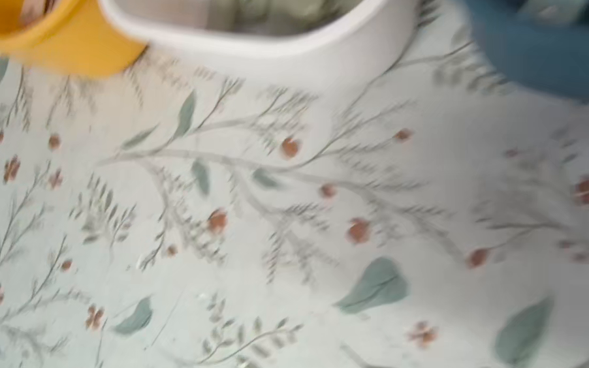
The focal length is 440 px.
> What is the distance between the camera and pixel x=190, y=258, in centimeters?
23.9cm
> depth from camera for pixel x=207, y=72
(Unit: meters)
0.267m
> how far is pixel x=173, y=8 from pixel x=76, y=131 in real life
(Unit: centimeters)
10.8cm
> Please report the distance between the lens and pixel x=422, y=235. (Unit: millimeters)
194mm
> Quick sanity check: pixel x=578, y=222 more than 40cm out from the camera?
no
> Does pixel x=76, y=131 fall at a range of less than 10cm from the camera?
no
